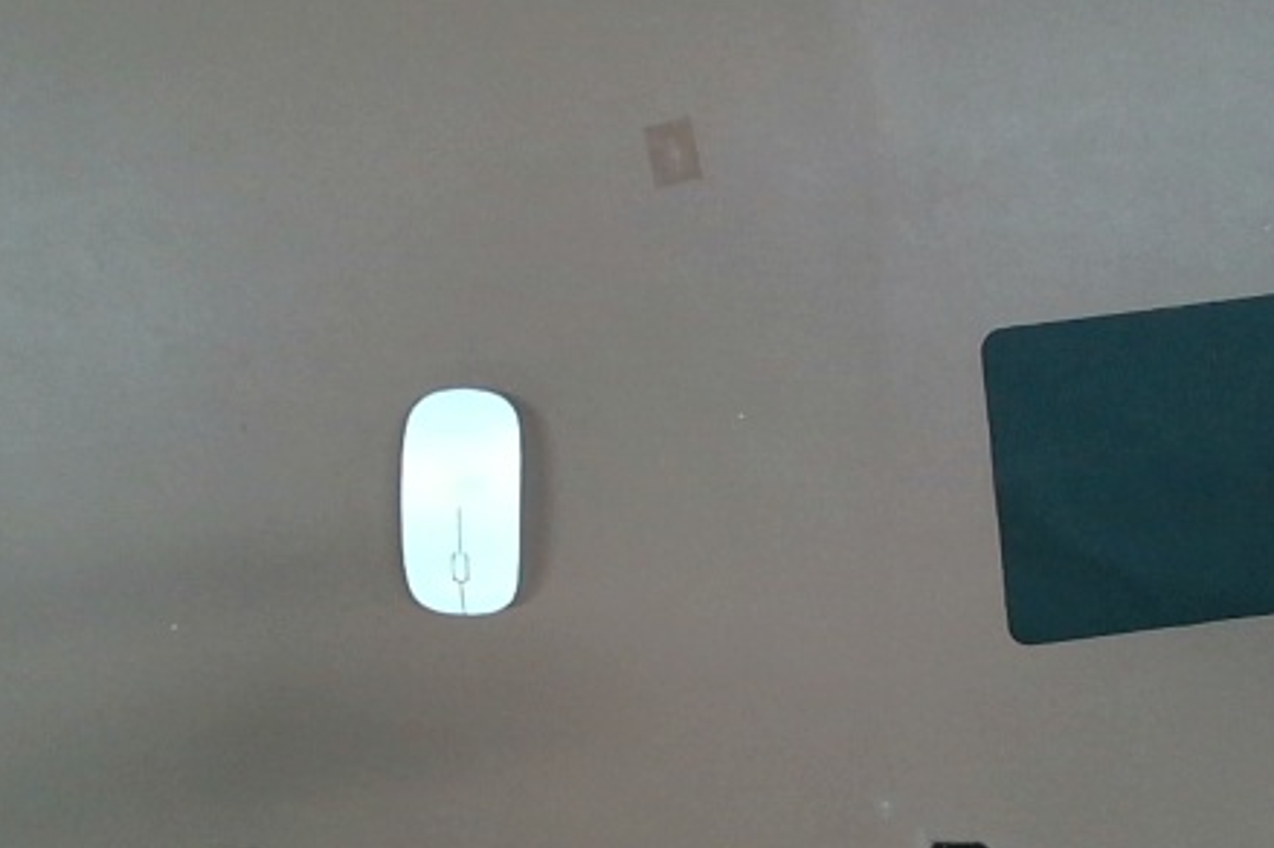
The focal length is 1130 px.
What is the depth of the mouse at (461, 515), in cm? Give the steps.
True size: about 11.4 cm
Edges: (461, 387), (461, 614)
Size in pixels = 614 - 387 = 227 px
Distance from the camera = focal length * true size / size in pixels = 1130 * 11.4 / 227 = 56.7 cm
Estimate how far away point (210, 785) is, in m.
0.58
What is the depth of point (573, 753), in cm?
58.1
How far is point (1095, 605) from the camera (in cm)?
57.4
